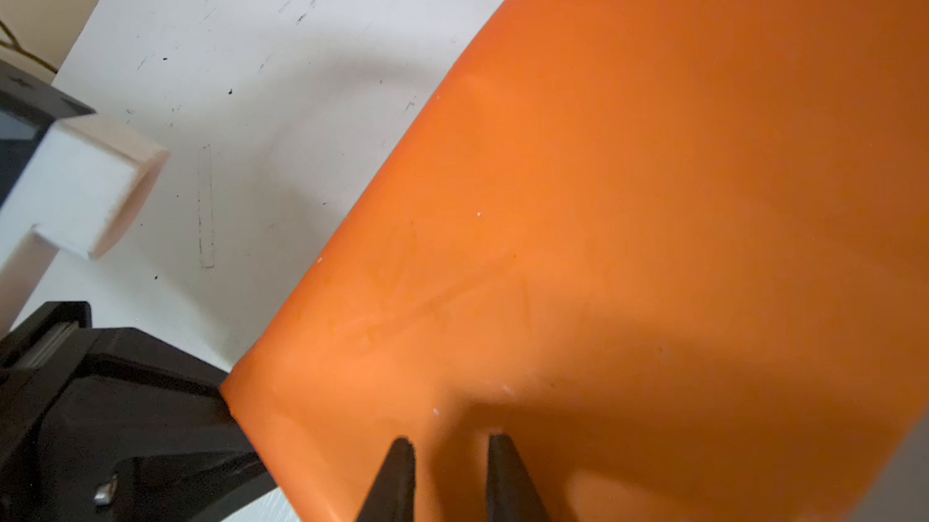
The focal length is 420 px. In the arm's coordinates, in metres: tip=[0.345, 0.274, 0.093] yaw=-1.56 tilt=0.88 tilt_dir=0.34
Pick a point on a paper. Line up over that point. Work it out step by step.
Paper: at (678, 184)
Going straight down, the gripper lands at: (455, 455)
Offset right in the image ≈ 0.058 m
Offset up in the image ≈ 0.056 m
Image right, in the arm's axes = (cos(yaw), sin(yaw)) = (cos(-1.56), sin(-1.56)) = (0.011, -1.000)
Image up, in the arm's axes = (-sin(yaw), cos(yaw)) = (1.000, 0.011)
Move = offset right × image right + offset up × image up = 0.058 × (0.011, -1.000) + 0.056 × (1.000, 0.011) = (0.057, -0.057) m
New position = tip + move = (0.345, 0.274) + (0.057, -0.057) = (0.402, 0.217) m
Distance to move = √(0.057² + (-0.057)²) = 0.081 m
Lined up to begin with (within 0.02 m)? 0.081 ≥ 0.02, so no
